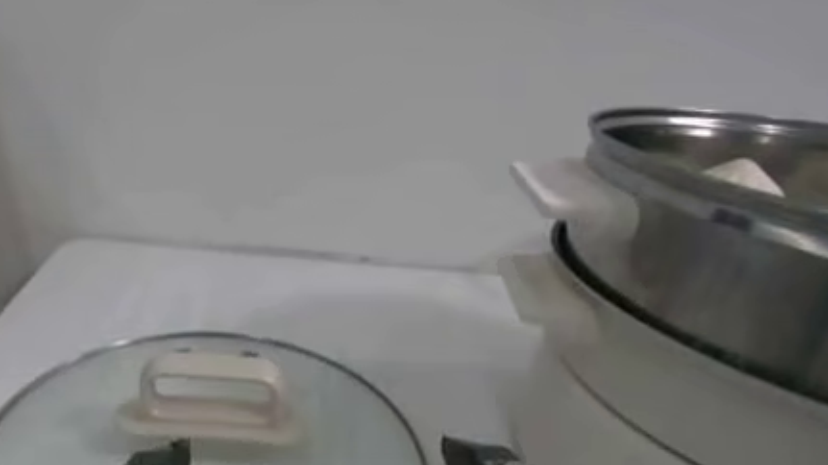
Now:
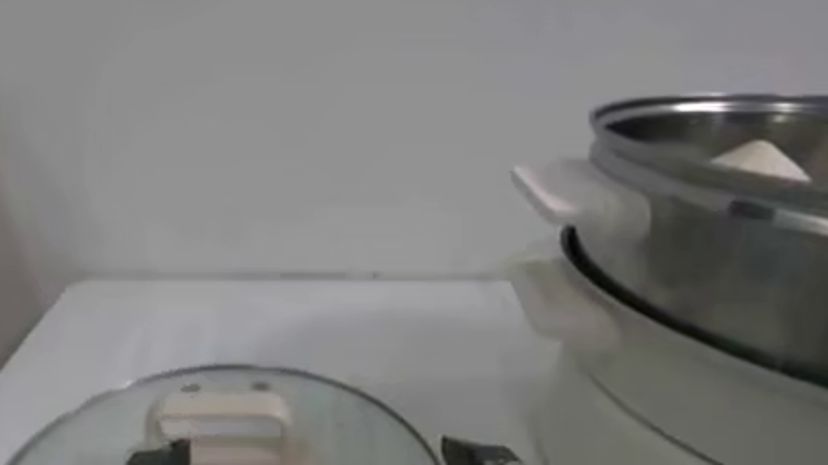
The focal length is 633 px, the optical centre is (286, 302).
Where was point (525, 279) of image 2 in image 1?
[514, 271]
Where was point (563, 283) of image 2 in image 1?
[551, 276]
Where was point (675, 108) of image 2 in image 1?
[669, 120]
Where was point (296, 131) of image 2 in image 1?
[302, 109]
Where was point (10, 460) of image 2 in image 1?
[2, 406]
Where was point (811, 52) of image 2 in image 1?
[802, 78]
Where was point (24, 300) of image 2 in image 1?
[17, 254]
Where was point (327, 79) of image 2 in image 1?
[336, 61]
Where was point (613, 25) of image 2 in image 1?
[618, 33]
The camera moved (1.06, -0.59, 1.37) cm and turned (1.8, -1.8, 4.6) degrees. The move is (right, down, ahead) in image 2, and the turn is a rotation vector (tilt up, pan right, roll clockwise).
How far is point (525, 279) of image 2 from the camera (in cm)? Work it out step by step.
Match in image 1: (514, 271)
Lens distortion: small
With the camera's turn undone = (514, 271) rotated by (-1.8, 1.8, -4.6) degrees = (534, 271)
Shift in x = 534 - 525 = 9 px, too small to triangulate
Estimated depth ~ 36.6 cm
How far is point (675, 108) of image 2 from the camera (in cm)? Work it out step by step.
Match in image 1: (669, 120)
Lens distortion: small
With the camera's turn undone = (669, 120) rotated by (-1.8, 1.8, -4.6) degrees = (678, 107)
Shift in x = 678 - 675 = 3 px, too small to triangulate
Estimated depth ~ 41.6 cm
